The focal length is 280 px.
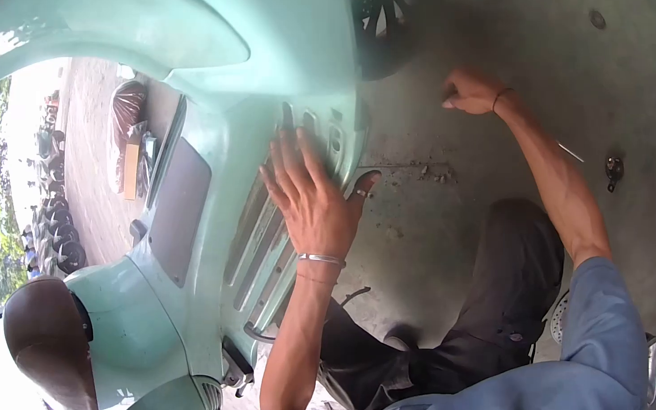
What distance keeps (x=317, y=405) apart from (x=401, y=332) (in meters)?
0.591

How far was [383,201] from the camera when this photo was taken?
2.245 ft

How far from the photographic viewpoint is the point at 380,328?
29.02 inches

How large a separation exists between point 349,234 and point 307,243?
0.052 m

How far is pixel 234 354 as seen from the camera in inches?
17.84

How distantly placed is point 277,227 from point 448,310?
529mm

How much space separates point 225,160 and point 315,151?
127 mm

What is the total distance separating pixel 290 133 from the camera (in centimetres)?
31.6

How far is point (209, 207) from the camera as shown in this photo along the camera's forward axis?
0.372m

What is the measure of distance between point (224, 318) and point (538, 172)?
1.894ft

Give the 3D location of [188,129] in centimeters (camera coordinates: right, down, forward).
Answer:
(-20.5, -10.7, 35.5)

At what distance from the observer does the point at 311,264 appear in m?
0.329

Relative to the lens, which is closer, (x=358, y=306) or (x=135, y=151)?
(x=358, y=306)

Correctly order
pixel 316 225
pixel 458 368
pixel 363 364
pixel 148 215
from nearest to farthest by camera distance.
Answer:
1. pixel 316 225
2. pixel 458 368
3. pixel 363 364
4. pixel 148 215

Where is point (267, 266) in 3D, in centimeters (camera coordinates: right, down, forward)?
(-9.2, 9.2, 40.3)

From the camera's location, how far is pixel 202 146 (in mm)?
343

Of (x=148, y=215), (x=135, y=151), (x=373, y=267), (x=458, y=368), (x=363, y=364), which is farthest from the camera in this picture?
(x=135, y=151)

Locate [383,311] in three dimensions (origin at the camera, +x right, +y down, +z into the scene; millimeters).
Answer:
(152, 301, 728)

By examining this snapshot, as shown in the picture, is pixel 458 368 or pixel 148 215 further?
pixel 148 215

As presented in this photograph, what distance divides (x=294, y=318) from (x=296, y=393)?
0.112 metres

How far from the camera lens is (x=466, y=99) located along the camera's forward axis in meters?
0.352

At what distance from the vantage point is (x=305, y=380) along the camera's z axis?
32.0 centimetres
